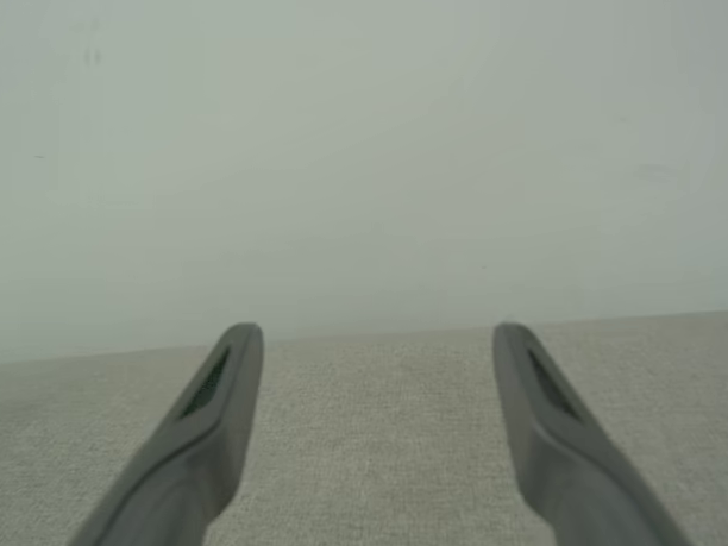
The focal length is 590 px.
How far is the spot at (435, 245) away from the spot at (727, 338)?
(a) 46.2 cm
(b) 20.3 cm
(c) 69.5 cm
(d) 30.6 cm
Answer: d
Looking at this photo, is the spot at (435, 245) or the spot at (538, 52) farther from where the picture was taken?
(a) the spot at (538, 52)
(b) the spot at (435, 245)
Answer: b
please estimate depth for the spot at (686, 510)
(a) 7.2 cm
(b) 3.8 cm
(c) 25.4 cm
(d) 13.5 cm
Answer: c
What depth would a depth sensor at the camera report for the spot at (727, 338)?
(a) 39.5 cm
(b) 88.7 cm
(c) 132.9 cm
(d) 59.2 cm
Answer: a
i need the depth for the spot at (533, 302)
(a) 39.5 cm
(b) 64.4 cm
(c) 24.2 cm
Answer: b
